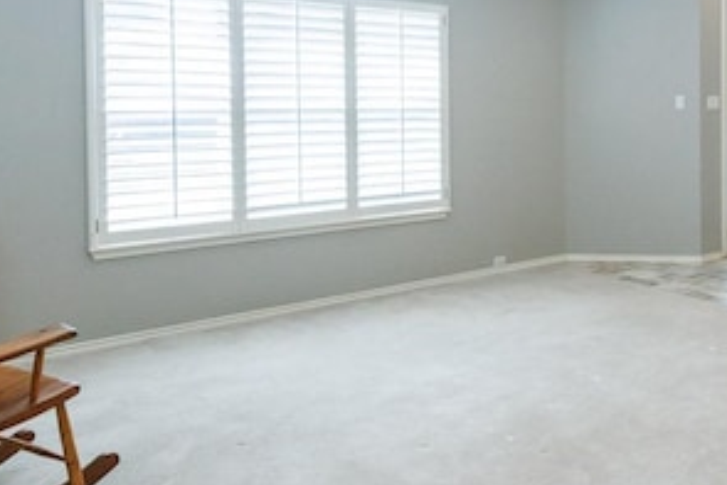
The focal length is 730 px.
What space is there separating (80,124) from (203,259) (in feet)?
3.39

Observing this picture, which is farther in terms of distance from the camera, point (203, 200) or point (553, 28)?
point (553, 28)

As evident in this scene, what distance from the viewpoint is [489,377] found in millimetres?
3598

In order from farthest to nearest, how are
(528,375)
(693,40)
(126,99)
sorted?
(693,40)
(126,99)
(528,375)

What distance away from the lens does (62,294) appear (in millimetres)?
4415

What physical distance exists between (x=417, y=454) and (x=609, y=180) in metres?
3.76

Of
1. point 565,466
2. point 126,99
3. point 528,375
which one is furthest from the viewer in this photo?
point 126,99

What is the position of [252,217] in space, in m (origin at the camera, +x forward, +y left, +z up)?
(4.82, 0.66, 0.18)

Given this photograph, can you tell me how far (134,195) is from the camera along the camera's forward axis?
4489 millimetres

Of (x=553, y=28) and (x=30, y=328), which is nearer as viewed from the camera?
(x=30, y=328)

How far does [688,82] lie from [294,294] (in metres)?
3.37

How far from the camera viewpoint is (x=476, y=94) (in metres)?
5.55

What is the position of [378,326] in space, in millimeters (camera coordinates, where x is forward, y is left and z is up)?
(4603, -117, -485)

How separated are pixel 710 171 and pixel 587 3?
1748mm

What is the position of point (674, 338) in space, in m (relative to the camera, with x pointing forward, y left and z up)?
(3.93, -1.72, -0.54)

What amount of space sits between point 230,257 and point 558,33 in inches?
127

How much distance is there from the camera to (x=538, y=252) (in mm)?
6070

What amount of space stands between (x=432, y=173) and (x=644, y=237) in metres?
1.91

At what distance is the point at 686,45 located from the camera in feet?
17.4

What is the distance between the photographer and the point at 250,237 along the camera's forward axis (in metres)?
4.83

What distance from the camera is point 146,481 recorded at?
9.51 ft

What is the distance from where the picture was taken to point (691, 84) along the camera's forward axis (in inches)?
210

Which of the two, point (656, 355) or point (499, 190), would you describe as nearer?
point (656, 355)
